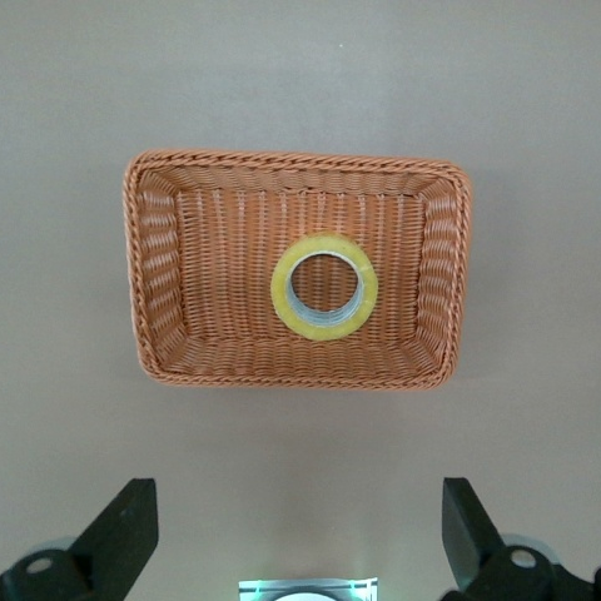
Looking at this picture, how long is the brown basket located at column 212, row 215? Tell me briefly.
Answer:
Best guess, 34.3 cm.
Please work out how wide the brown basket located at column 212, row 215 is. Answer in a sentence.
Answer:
It's about 24.0 cm across.
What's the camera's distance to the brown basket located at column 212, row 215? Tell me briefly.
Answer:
Estimated at 53.4 cm.
